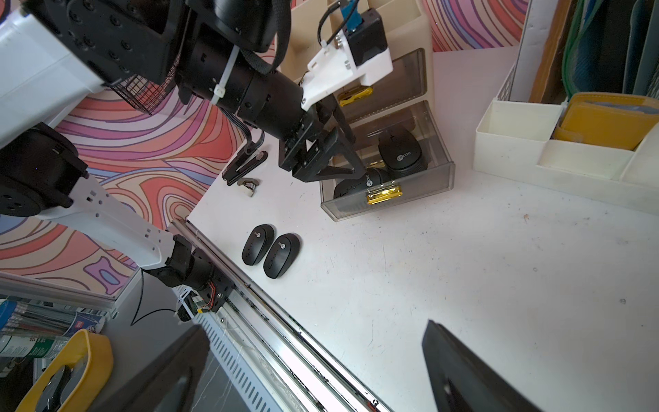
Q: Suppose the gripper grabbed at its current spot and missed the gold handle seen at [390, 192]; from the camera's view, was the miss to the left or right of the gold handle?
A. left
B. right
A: A.
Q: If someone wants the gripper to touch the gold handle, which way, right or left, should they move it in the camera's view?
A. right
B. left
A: A.
